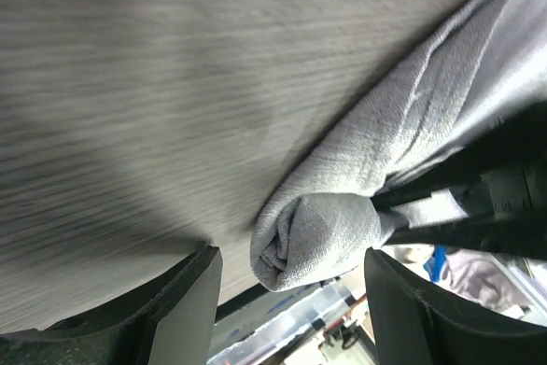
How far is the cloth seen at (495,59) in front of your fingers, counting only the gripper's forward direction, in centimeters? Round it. 8
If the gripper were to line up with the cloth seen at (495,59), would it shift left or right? right
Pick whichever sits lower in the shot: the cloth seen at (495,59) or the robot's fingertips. the robot's fingertips
